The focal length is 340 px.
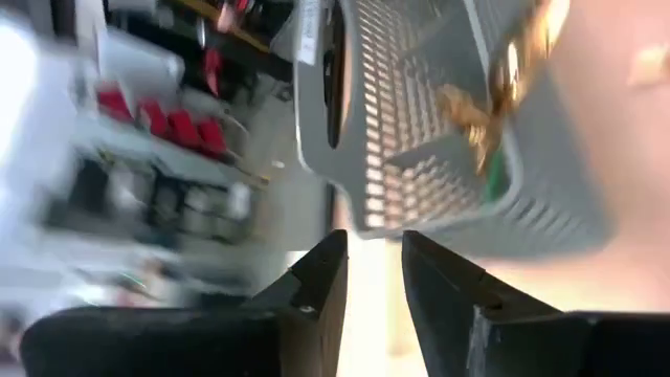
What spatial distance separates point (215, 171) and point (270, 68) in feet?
7.819

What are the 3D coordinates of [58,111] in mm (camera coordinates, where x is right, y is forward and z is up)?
(-2877, 3443, 824)

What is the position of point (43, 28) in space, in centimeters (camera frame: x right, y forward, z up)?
(-307.7, 350.8, 170.1)

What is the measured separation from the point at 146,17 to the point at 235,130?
1637 millimetres

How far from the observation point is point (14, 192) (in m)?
3.024

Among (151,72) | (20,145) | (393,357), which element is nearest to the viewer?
(393,357)

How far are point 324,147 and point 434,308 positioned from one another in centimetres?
16.0

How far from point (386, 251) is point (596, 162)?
0.771ft

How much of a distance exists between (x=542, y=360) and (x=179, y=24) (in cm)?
495.3

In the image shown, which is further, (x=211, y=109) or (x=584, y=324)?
(x=211, y=109)

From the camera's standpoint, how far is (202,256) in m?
3.665

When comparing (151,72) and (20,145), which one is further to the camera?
(151,72)

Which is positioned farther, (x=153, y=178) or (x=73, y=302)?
(x=153, y=178)

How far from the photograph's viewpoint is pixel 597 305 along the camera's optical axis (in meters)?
0.230

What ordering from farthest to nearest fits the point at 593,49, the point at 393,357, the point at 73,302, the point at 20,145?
the point at 20,145 > the point at 73,302 > the point at 393,357 > the point at 593,49

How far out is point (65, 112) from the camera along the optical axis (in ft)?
11.409

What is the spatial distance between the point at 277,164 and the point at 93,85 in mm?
2357

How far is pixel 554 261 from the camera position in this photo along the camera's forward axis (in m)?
0.260

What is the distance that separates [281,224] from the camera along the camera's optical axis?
9.389ft

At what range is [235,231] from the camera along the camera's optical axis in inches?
144.70

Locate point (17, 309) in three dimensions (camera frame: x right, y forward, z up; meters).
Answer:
(-2.524, 2.644, -0.925)

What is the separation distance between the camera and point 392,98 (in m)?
0.260

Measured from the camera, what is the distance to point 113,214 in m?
2.932
